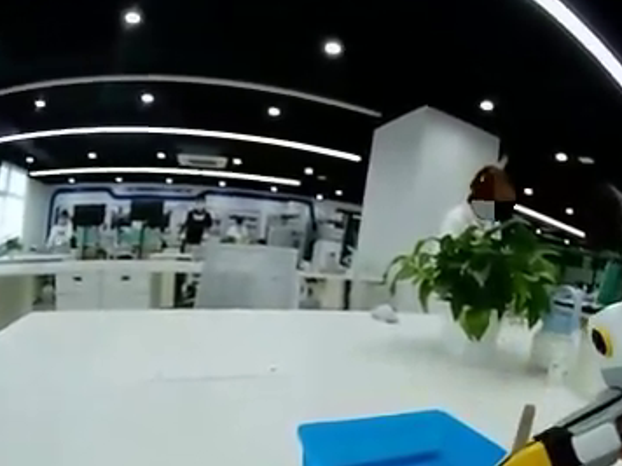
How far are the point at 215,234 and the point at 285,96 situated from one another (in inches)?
84.34

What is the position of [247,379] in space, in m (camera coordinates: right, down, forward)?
(-0.107, 0.223, 0.545)

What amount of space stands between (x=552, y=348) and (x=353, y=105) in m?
3.54

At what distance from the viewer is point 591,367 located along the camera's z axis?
50.3 centimetres

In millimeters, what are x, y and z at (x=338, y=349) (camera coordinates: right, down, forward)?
(56, 249, 759)

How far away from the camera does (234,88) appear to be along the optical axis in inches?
147.85

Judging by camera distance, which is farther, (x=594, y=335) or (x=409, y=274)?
(x=409, y=274)

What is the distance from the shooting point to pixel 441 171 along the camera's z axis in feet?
10.19

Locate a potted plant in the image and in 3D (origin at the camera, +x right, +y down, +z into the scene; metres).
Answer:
(486, 273), at (0.340, 0.068, 0.660)

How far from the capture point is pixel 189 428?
371mm

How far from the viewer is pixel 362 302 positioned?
3104 mm

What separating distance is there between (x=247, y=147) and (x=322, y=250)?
219.6 cm

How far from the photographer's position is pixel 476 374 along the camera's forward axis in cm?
63.9

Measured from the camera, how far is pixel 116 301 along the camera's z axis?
2331 millimetres

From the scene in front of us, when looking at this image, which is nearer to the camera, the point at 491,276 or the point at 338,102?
the point at 491,276

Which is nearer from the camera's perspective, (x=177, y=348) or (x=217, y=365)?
(x=217, y=365)

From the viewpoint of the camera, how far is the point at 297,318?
105.9cm

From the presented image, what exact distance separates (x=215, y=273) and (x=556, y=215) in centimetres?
413.4
